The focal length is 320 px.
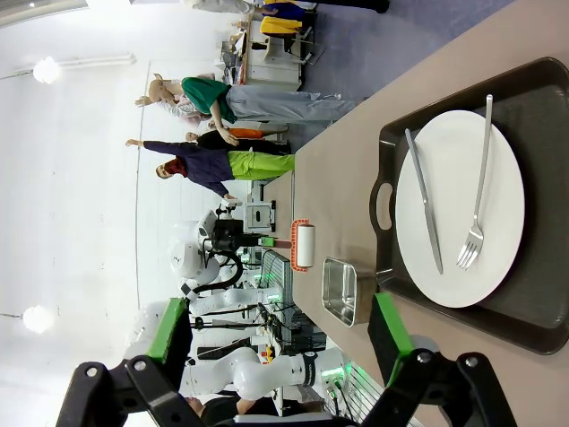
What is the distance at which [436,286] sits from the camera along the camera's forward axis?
416 mm

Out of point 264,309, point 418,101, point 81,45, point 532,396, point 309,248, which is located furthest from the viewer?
point 81,45

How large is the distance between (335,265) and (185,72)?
4.78m

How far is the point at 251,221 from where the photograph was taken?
2849 mm

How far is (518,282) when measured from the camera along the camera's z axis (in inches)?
11.57

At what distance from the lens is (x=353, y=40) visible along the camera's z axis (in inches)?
100.72

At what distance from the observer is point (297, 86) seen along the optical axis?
161.57 inches

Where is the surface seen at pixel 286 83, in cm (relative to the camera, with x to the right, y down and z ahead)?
(2.3, -170.3, 405.2)

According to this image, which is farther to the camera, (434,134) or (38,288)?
(38,288)

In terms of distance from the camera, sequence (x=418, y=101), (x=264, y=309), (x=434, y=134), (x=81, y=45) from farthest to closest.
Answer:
(x=81, y=45), (x=264, y=309), (x=418, y=101), (x=434, y=134)

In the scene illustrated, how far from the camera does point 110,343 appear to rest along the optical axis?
4.13 m

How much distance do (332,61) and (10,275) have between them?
535.4 cm

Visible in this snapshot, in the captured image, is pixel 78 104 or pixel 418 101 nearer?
pixel 418 101

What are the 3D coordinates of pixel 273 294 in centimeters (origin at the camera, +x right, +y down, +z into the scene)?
(-7.6, 56.7, 222.9)

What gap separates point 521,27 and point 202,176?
3.55 metres

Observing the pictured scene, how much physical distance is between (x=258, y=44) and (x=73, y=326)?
4.78m

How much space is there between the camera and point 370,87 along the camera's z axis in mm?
2305

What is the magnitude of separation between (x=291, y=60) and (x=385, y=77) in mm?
2238

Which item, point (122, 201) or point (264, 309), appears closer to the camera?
point (264, 309)

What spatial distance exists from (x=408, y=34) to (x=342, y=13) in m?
1.31

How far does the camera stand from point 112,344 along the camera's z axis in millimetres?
4135

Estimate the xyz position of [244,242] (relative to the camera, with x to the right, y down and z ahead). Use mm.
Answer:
(-110, 79, 881)

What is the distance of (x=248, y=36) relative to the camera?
356.9 cm
